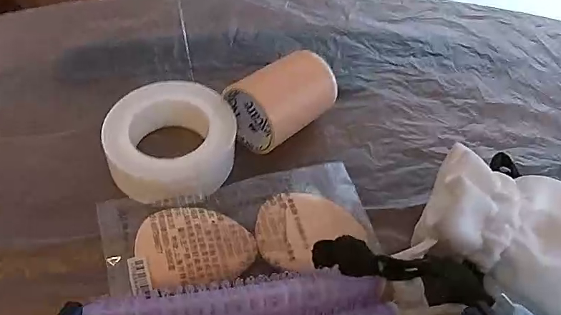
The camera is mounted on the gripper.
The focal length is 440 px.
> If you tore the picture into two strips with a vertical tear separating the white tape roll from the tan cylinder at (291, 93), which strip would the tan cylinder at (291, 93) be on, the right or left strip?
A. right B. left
A. right
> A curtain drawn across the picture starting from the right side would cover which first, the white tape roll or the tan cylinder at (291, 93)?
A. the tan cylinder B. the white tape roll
A. the tan cylinder
